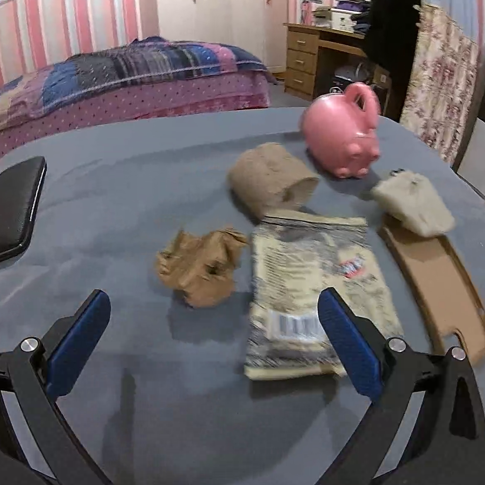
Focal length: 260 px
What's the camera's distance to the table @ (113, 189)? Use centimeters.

23.2

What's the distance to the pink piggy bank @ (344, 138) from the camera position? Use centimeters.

21.3

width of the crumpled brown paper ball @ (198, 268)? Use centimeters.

4.5

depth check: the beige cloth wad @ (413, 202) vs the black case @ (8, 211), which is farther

black case

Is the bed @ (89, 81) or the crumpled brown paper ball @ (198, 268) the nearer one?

crumpled brown paper ball

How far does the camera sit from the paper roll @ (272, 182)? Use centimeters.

18.4

